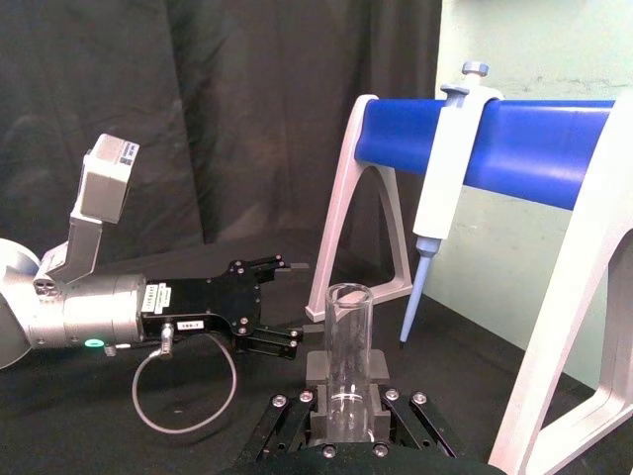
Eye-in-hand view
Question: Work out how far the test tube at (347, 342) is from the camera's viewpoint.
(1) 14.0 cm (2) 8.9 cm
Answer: (1)

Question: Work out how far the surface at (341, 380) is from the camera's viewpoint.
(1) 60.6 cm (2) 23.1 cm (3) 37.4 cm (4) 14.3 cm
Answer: (4)

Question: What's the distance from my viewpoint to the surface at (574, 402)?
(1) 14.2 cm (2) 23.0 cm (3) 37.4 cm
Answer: (3)

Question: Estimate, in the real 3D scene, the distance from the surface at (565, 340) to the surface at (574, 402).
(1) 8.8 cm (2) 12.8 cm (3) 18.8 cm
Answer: (3)

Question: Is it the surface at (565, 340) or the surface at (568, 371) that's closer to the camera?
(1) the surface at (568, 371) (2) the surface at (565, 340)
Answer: (2)

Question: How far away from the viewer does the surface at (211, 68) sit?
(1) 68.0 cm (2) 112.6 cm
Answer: (1)

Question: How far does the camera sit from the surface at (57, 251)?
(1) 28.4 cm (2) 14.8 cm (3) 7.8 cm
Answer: (1)

